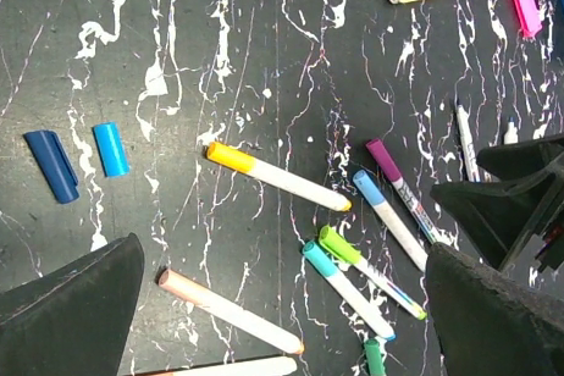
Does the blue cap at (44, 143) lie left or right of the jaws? left
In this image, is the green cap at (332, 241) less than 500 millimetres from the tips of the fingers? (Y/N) Y
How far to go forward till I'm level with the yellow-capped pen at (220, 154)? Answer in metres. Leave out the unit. 0.134
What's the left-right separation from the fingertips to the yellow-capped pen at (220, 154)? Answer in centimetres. left 4.2
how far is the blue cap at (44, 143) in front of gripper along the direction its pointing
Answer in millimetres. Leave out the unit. 97
